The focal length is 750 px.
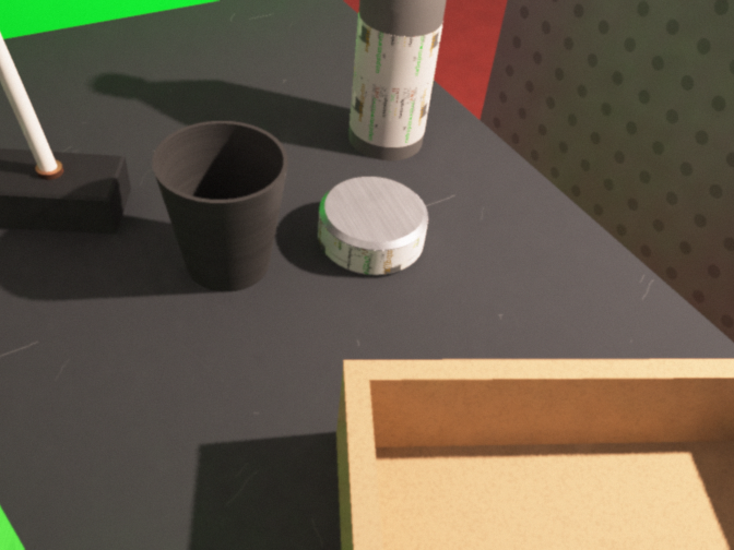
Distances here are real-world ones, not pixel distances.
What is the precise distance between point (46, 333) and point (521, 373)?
319mm

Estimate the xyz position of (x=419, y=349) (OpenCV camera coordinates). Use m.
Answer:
(0.038, 0.053, 0.529)

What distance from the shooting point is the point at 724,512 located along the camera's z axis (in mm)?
456

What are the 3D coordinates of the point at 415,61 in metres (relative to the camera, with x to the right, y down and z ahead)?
(0.040, -0.175, 0.609)

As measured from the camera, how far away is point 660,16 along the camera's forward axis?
91.2 cm

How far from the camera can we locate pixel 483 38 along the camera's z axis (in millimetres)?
2167

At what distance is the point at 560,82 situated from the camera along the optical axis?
1.094 m

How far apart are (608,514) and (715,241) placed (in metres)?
0.616

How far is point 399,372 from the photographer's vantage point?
1.379 ft

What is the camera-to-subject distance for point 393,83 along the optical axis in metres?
0.621

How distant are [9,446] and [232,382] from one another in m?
0.136

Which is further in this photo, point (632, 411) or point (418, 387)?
point (632, 411)

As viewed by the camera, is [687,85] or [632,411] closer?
[632,411]

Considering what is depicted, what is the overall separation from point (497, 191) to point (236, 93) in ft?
0.900

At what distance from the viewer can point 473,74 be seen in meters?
2.022

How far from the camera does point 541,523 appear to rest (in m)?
0.441
